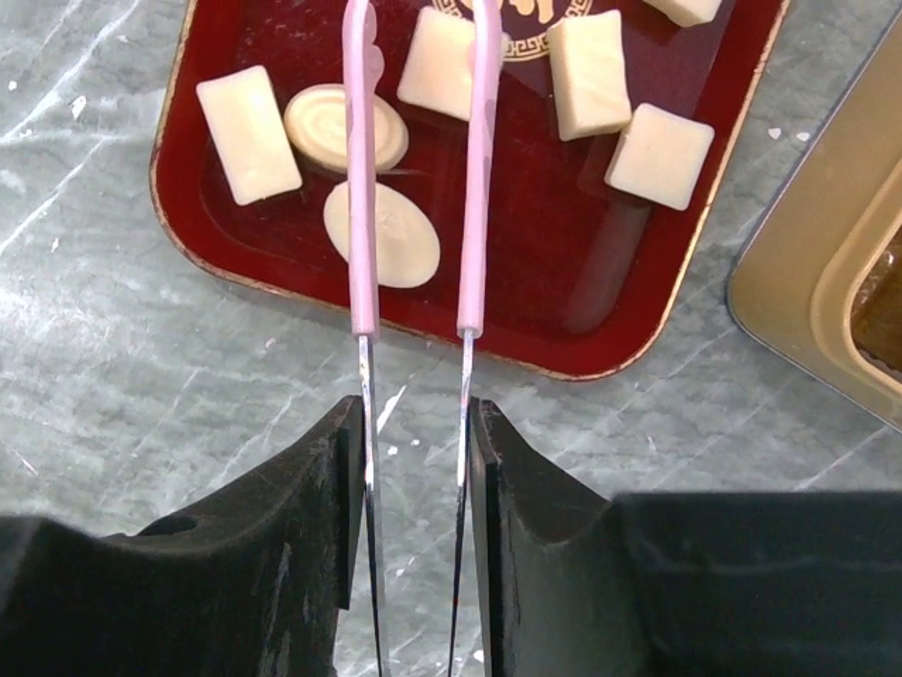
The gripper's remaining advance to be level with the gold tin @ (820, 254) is 5.5 cm.
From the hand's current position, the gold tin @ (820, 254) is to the right.
